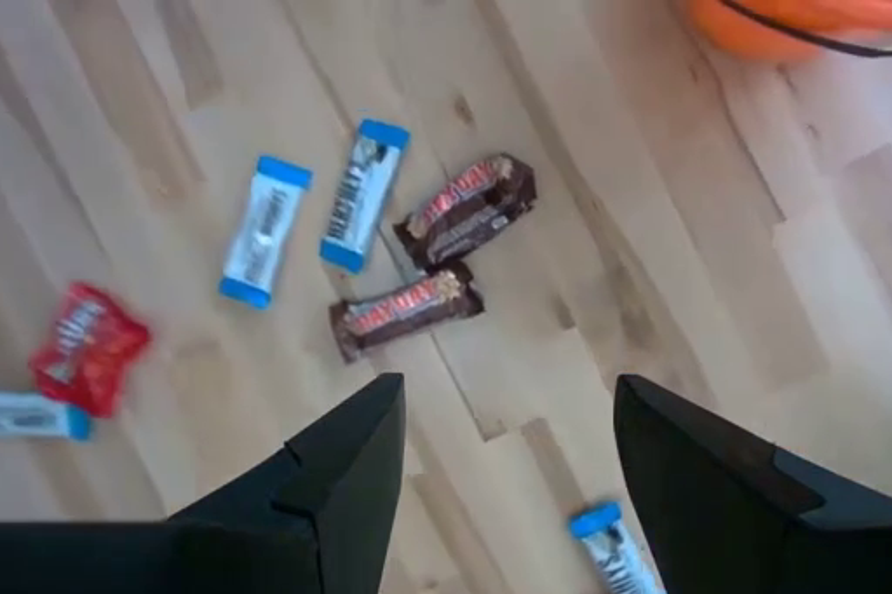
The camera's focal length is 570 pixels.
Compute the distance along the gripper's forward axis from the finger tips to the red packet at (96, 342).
0.240 m
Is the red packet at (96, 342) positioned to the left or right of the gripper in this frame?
Left
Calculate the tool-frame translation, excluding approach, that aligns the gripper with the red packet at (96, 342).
0.255 m to the left, 0.093 m down
